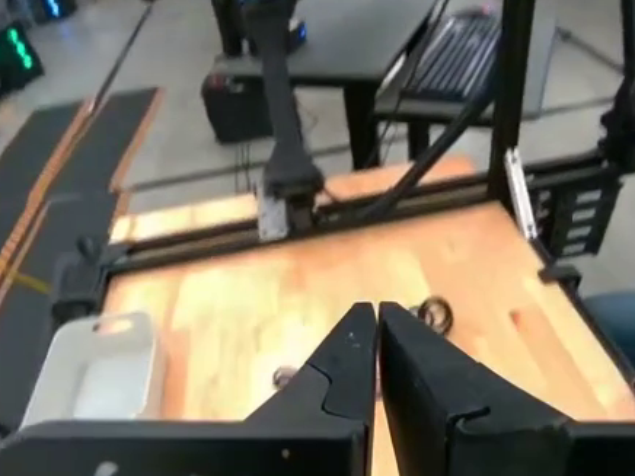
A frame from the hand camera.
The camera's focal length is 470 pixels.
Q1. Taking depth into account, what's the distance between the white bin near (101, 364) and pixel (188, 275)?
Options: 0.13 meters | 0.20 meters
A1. 0.20 meters

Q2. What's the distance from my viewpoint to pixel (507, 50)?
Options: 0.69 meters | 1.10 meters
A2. 0.69 meters

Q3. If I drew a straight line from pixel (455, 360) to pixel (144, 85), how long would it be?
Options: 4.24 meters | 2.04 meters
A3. 4.24 meters

